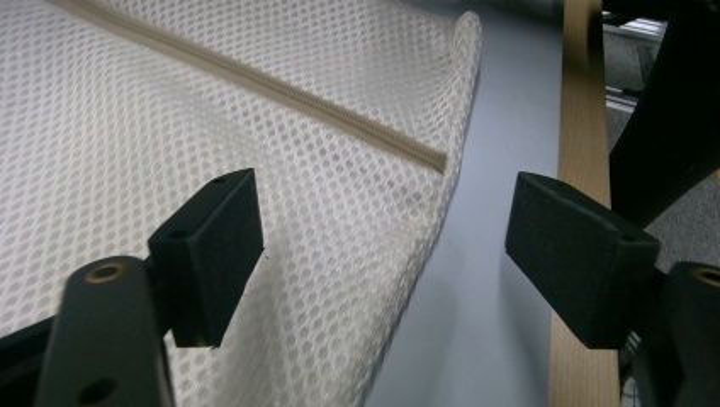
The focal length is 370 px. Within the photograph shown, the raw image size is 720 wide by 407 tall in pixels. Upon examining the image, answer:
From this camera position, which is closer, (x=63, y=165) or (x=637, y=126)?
(x=63, y=165)

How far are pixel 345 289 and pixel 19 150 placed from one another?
12.0cm

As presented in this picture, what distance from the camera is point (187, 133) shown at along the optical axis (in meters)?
0.135

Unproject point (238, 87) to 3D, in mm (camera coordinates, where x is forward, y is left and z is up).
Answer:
(147, 49, 47)

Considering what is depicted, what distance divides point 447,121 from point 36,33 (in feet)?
0.546

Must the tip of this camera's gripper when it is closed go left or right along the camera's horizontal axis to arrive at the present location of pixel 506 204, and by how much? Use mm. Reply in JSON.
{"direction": "right", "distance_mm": 45}

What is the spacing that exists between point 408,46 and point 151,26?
0.112 metres

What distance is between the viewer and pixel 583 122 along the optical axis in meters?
0.167

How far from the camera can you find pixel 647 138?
11.20 inches

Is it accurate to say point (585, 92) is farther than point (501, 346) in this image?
Yes

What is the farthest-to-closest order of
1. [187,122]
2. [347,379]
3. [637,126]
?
[637,126] > [187,122] > [347,379]

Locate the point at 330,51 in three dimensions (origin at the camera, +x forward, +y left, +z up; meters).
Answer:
(0.162, 0.013, 0.067)

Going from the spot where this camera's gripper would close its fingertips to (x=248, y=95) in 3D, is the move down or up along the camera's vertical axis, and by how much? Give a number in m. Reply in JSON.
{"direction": "up", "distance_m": 0.045}

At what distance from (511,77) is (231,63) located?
5.00 inches

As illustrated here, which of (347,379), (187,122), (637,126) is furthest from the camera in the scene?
(637,126)

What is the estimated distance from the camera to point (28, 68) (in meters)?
0.138

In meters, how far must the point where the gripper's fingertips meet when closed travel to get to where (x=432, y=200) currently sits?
0.025

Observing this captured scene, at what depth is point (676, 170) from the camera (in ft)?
0.938

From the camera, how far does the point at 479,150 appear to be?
0.491 ft

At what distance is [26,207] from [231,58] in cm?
8.9

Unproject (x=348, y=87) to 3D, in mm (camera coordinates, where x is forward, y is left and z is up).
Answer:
(152, 5, 48)

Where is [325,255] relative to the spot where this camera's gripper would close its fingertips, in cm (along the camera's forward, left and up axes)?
(0.7, 2.1, -1.4)

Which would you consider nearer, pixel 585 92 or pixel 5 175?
pixel 5 175

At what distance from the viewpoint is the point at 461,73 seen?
161 millimetres

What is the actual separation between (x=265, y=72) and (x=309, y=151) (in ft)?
0.148

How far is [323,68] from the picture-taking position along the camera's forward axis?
156mm

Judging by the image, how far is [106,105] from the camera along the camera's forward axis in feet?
0.446
